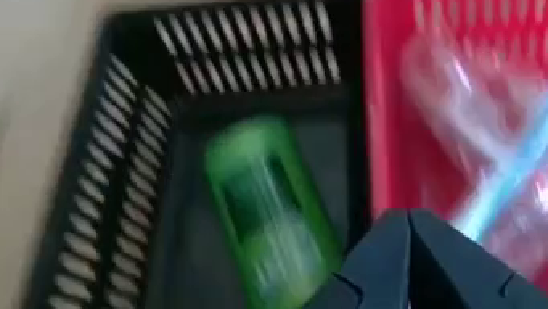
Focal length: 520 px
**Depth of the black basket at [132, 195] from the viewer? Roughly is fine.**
22 cm

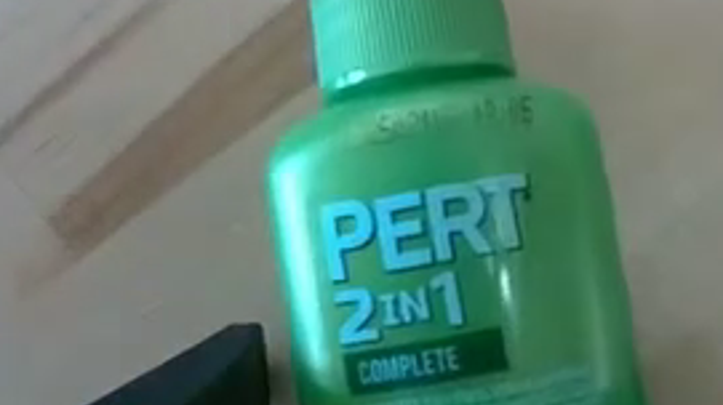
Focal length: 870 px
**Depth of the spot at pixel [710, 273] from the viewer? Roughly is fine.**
11 cm

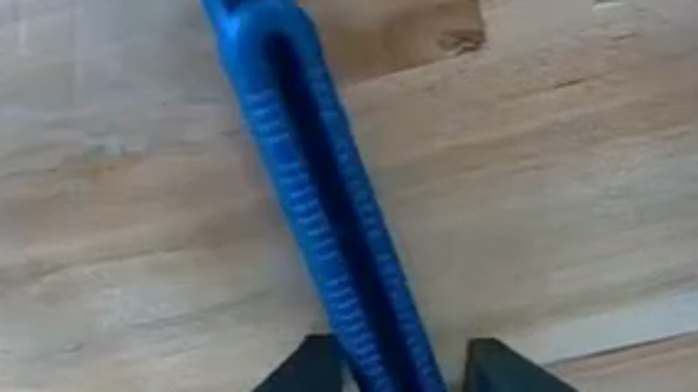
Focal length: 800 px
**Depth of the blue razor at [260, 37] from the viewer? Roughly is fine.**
9 cm

